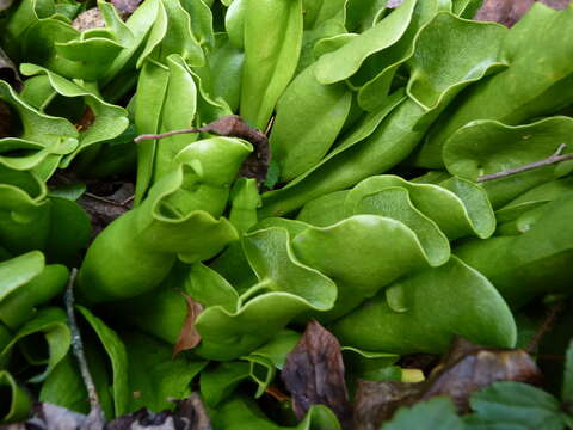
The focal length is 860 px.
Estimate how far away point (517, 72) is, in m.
0.39
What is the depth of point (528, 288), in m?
0.36
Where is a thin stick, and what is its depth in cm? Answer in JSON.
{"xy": [81, 352], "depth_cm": 36.7}
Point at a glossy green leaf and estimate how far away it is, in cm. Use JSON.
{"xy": [430, 314], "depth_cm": 36.3}
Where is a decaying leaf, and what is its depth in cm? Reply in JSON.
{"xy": [189, 327], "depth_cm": 38.6}
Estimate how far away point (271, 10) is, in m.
0.42
